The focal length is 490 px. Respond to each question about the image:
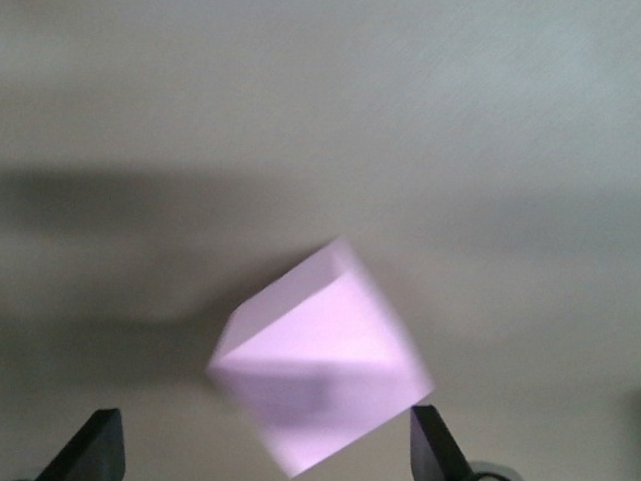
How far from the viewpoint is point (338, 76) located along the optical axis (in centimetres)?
21.7

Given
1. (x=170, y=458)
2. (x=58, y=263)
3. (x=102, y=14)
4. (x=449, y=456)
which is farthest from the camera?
(x=170, y=458)

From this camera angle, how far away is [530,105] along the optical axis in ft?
0.73

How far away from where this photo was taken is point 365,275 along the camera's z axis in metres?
0.24

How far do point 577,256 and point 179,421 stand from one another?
0.21m

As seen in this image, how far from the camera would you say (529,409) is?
254mm

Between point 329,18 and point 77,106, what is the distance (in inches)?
4.75

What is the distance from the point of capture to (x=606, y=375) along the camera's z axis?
252mm

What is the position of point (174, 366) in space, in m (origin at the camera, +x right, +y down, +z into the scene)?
(-0.073, 0.063, 0.242)

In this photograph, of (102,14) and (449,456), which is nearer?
(449,456)

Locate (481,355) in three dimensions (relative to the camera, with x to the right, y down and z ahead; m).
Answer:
(0.080, 0.057, 0.248)

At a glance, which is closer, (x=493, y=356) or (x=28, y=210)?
(x=28, y=210)

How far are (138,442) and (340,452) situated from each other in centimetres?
10.6

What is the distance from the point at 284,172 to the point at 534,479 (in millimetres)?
208

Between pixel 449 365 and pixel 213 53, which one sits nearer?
pixel 213 53

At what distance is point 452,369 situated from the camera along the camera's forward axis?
0.25 m

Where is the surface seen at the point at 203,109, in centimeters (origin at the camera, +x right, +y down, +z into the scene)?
(-5.3, -6.0, 21.9)

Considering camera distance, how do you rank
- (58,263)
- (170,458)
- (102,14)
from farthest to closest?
(170,458)
(58,263)
(102,14)

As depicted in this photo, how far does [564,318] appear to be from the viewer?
24.5cm

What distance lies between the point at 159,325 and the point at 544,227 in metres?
0.19

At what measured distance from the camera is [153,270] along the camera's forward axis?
233mm

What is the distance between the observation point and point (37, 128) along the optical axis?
218 mm

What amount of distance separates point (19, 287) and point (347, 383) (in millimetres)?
170
